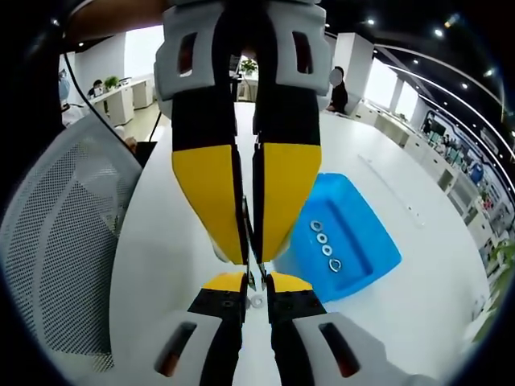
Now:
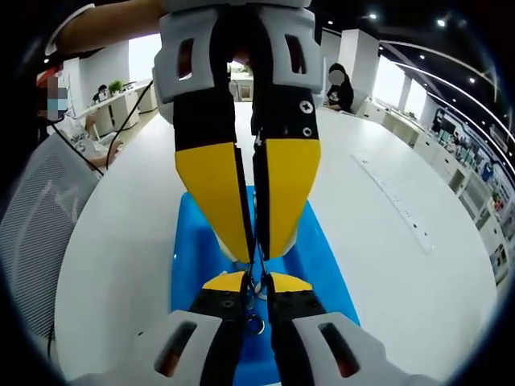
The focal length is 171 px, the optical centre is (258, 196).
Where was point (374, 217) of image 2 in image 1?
[382, 201]
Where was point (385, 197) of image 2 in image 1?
[387, 188]
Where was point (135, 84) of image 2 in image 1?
[130, 80]
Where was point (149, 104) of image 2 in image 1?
[143, 101]
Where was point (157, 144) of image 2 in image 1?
hidden
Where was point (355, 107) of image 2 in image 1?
[348, 109]
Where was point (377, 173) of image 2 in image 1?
[379, 170]
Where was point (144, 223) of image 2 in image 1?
hidden
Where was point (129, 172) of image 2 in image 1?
hidden
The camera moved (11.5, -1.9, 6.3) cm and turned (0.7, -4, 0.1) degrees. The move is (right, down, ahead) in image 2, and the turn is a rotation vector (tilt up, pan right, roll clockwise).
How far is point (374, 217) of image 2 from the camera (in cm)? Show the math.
In image 1: (382, 201)
Lens distortion: too large to triangulate
Depth by eye ≈ 22.5 cm
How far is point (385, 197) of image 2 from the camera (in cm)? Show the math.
In image 1: (387, 188)
Lens distortion: too large to triangulate
Depth by eye ≈ 26.4 cm
